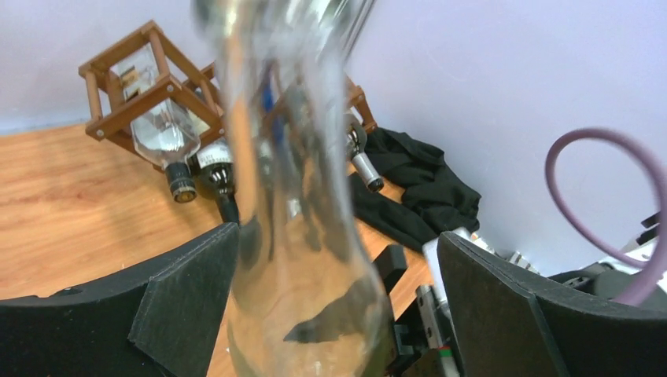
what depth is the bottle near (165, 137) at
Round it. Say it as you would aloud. Seventeen inches.
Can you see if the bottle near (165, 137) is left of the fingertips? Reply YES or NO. YES.
